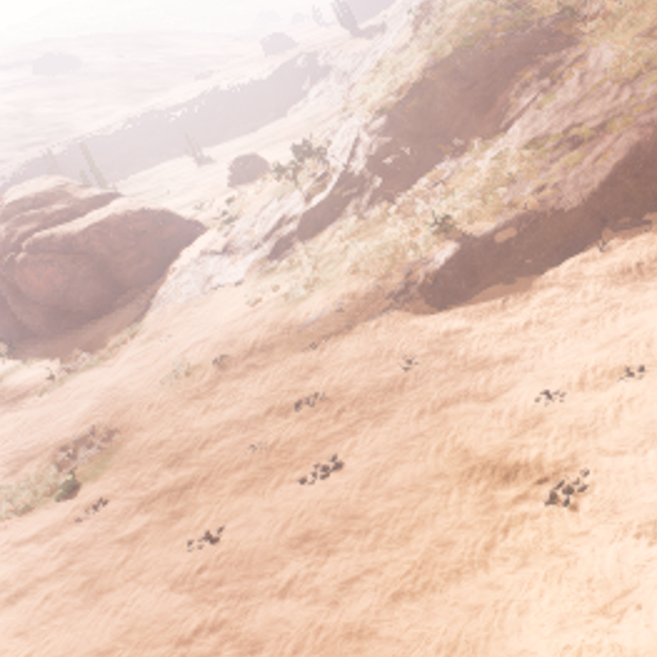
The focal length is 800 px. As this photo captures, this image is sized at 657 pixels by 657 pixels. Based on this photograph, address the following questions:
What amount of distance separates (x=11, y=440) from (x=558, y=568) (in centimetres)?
1702

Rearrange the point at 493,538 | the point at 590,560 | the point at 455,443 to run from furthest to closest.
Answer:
the point at 455,443 > the point at 493,538 > the point at 590,560

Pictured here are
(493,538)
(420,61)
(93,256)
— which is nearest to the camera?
(493,538)

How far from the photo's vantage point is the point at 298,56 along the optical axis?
232 ft

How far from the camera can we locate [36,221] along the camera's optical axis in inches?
1297

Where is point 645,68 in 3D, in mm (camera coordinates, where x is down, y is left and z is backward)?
(-6762, -8223, -18994)

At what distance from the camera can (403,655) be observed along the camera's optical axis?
34.3ft

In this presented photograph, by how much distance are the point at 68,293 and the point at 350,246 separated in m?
13.2

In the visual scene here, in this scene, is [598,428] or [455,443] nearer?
[598,428]

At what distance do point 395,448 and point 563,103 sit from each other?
11.1 meters

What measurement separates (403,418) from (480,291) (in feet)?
14.8

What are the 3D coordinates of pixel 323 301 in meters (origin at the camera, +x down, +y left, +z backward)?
(-0.78, -0.02, -20.47)

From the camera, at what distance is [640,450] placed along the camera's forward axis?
1155cm

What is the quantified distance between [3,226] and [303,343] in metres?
18.7

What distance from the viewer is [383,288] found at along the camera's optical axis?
19.8 meters

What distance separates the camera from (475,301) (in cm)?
1837

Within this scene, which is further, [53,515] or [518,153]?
[518,153]

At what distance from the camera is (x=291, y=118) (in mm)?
66895

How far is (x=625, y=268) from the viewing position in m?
16.4

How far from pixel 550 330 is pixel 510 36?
37.5ft

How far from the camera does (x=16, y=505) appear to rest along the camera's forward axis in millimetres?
19556

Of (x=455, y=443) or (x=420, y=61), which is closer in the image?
(x=455, y=443)

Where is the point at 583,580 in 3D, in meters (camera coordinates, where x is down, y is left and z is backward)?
(3.09, -3.20, -9.96)
